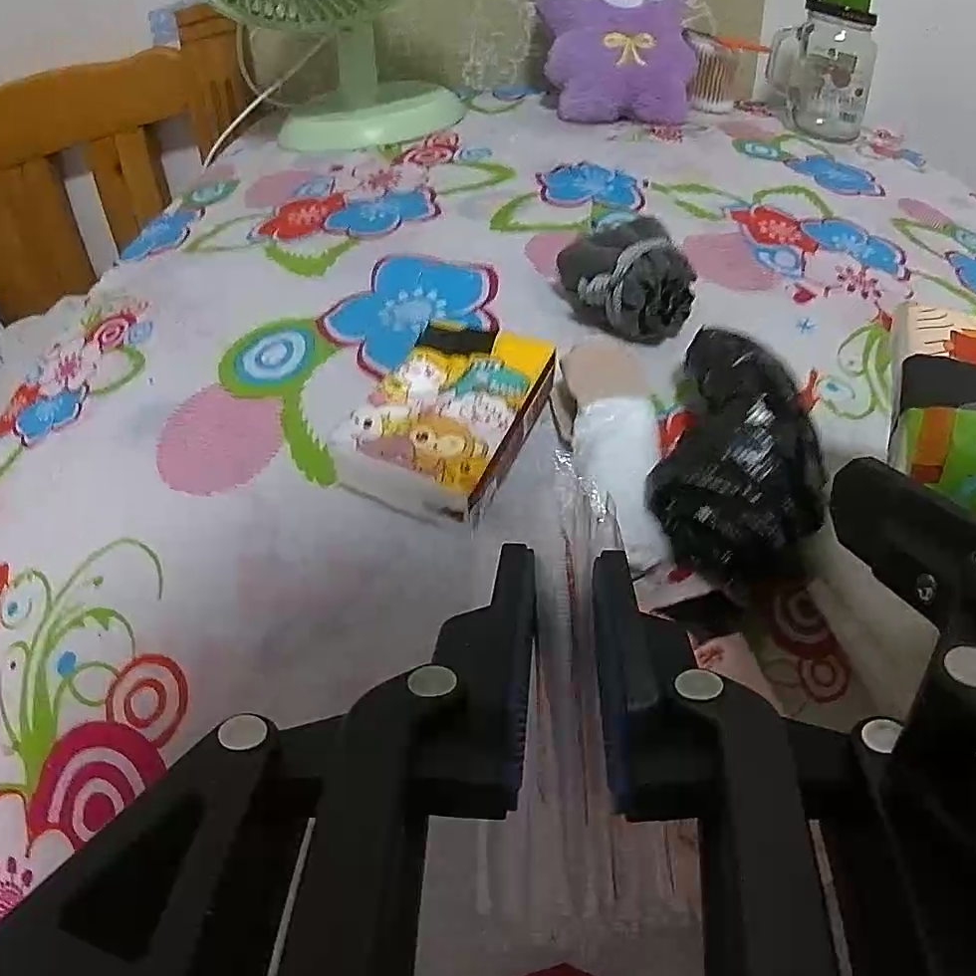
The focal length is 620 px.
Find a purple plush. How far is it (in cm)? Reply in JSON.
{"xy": [620, 30], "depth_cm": 46.2}
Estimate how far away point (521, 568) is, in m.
0.111
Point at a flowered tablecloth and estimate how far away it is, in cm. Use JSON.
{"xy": [172, 588], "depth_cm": 16.5}
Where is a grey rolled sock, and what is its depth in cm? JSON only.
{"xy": [630, 279], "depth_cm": 24.2}
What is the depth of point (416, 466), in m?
0.176
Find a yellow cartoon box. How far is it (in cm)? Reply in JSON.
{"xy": [451, 418], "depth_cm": 19.0}
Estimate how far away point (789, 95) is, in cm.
52.5
